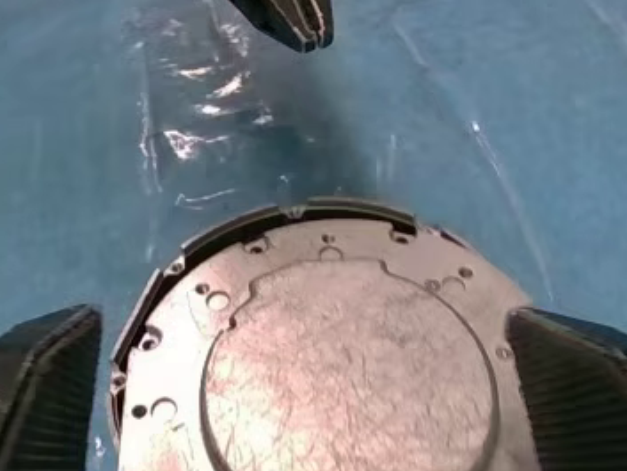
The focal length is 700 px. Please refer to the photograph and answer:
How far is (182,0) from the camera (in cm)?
31.0

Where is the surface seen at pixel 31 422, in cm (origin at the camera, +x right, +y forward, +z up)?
(-2.9, 6.8, -1.9)

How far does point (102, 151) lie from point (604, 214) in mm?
164

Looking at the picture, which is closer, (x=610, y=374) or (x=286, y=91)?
(x=610, y=374)

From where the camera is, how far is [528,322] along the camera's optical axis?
10.0 centimetres

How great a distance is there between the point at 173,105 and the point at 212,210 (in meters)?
0.059

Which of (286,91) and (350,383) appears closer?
(350,383)

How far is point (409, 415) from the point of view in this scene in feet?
0.398

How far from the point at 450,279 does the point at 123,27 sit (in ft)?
0.712

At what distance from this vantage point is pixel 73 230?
22.3 cm

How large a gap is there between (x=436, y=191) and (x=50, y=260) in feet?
0.403

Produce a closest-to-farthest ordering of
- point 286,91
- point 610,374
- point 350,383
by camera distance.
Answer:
point 610,374
point 350,383
point 286,91

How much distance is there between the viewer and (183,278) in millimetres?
154

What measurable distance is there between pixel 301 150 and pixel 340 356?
12.2cm

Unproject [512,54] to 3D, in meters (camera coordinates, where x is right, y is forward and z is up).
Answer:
(0.071, 0.267, 0.065)

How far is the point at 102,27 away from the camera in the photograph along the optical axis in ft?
0.995

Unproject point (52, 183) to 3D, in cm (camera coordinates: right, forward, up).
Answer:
(-9.1, 23.8, 1.8)

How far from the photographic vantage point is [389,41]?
278 millimetres

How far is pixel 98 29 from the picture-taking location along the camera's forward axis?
0.302m

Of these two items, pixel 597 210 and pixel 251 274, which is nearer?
pixel 251 274

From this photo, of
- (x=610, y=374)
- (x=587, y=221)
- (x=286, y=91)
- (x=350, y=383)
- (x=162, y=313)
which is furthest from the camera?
(x=286, y=91)

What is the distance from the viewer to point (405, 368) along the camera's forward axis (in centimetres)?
12.7

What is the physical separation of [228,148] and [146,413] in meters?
0.130
